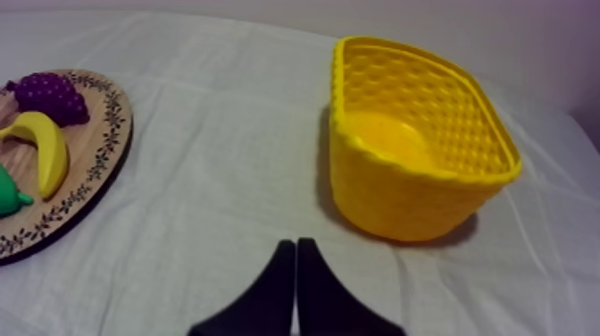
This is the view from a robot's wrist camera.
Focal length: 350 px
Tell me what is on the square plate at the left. The plate is round; it holds toy produce, including a banana.
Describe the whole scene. A yellow basket with a woven-looking texture stands on a surface covered by a white cloth. At the left edge is a round wooden plate with a dark leafy border, holding a toy banana, purple grapes and a green item that is partly cut off. The dark tips of a gripper show at the bottom.
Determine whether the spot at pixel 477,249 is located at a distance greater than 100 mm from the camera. yes
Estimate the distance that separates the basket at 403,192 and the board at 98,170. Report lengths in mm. ~271 mm
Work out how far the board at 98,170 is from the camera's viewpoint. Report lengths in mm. ~285 mm
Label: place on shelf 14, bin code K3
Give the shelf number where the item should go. Shelf 14
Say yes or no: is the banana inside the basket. No, it's on the plate.
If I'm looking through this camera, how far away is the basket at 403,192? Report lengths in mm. ~252 mm
